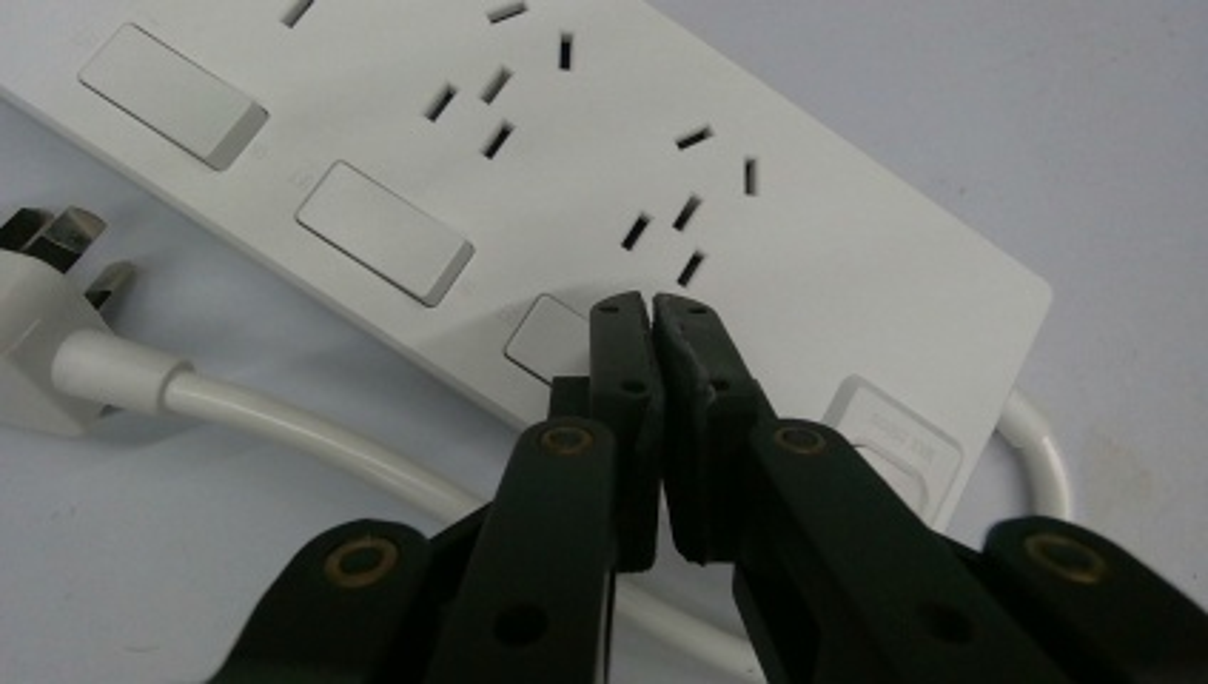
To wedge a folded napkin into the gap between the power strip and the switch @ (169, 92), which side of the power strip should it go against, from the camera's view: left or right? left
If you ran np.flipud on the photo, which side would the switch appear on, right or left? left
